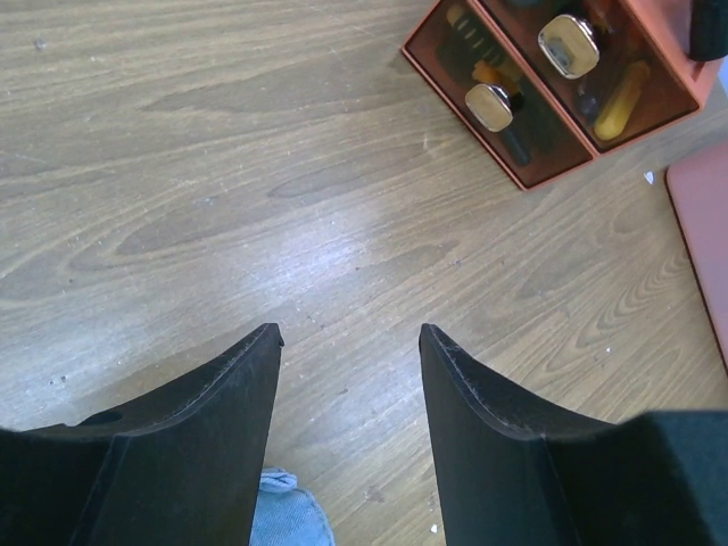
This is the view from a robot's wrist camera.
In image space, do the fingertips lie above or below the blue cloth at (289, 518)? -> In the image, the fingertips are above the blue cloth at (289, 518).
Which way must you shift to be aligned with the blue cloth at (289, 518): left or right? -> Left, no doubt.
